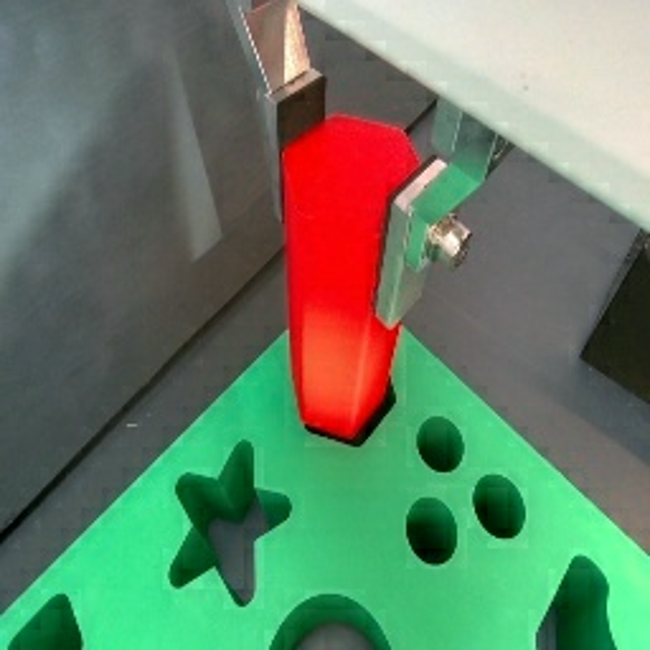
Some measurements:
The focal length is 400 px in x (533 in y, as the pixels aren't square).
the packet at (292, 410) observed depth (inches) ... Not visible
point (463, 539)-point (514, 168) closer to camera ... point (463, 539)
depth of the red hexagon peg at (346, 267) (inches) ... 4.9
